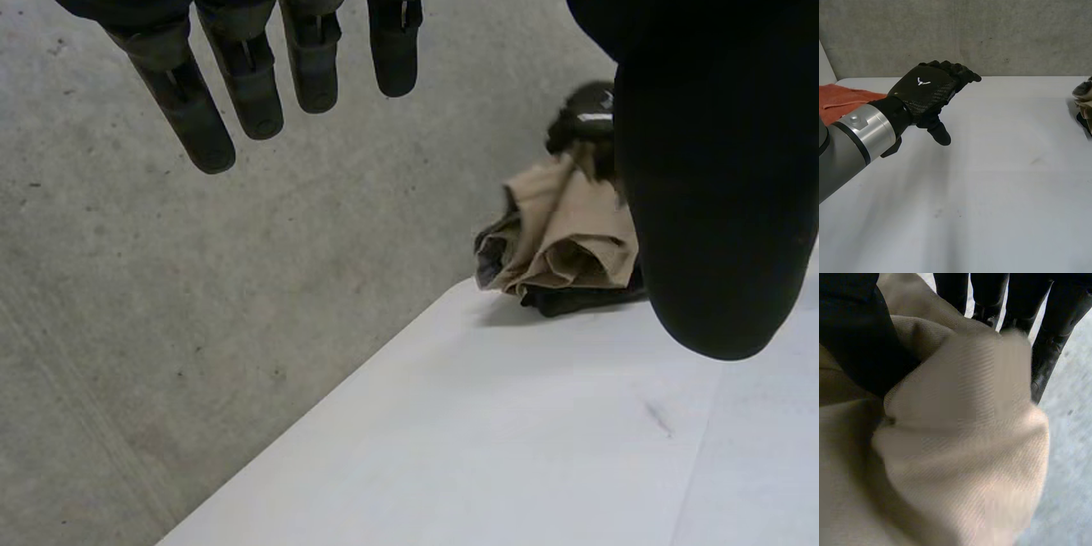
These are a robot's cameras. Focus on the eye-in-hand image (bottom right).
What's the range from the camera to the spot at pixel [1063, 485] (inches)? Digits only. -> 18.4
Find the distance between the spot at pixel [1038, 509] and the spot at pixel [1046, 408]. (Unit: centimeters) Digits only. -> 21.3
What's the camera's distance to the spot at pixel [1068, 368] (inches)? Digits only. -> 19.7
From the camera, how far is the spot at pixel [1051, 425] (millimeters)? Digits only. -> 485
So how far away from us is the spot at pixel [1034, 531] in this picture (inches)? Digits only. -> 18.1
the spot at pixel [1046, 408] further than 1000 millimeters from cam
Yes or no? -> no
